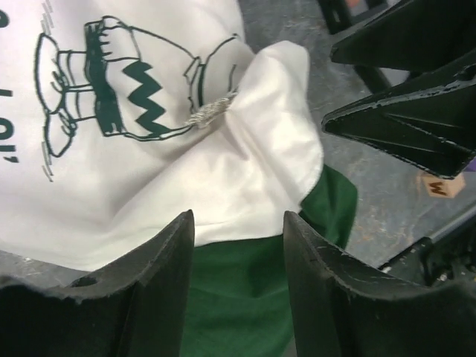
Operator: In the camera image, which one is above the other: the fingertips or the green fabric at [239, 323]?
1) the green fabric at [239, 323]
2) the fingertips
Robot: 2) the fingertips
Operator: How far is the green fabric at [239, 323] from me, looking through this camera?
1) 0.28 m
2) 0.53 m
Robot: 1) 0.28 m
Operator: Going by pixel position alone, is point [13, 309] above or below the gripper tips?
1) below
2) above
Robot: 1) below
